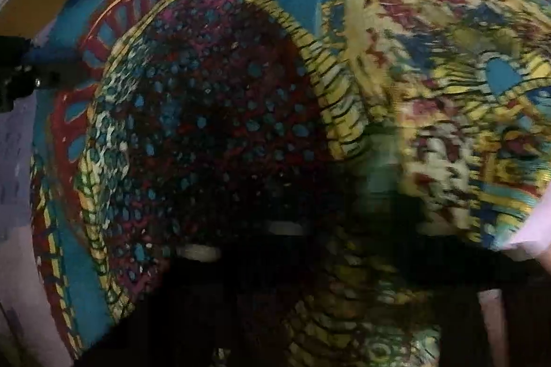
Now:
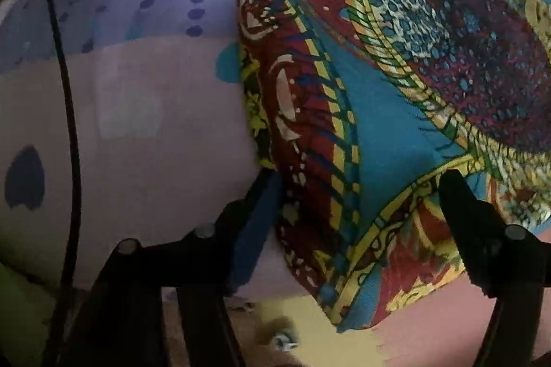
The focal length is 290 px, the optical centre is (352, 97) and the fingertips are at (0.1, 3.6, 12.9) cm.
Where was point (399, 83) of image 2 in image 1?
[99, 272]
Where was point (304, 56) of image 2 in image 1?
[46, 256]
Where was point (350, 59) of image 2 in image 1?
[75, 246]
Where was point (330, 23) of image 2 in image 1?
[68, 201]
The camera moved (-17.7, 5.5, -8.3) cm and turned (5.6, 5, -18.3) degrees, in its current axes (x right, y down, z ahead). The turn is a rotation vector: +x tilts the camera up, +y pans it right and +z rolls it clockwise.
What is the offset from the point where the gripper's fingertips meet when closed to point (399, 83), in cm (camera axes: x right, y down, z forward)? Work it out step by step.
Same point in image 1: (99, 272)
Lens distortion: too large to triangulate
Depth by eye: about 16.1 cm
Right of the camera = (x - centre x) * depth / focal length = (399 - 352) * 16.1 / 290 = 2.6 cm
Down from the camera = (y - centre y) * depth / focal length = (83 - 97) * 16.1 / 290 = -0.8 cm
From the fingertips = (right, down, depth) - fingertips = (2.6, -0.8, 16.1) - (0.1, 3.6, 12.9) = (2.5, -4.4, 3.2) cm
Between the fingers? no
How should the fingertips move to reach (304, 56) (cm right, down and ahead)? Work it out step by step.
Same point in image 1: (46, 256)
Lens distortion: too large to triangulate
Depth by eye: about 14.9 cm
Right of the camera = (x - centre x) * depth / focal length = (304 - 352) * 14.9 / 290 = -2.5 cm
Down from the camera = (y - centre y) * depth / focal length = (56 - 97) * 14.9 / 290 = -2.1 cm
From the fingertips = (right, down, depth) - fingertips = (-2.5, -2.1, 14.9) - (0.1, 3.6, 12.9) = (-2.6, -5.7, 2.0) cm
Between the fingers? no
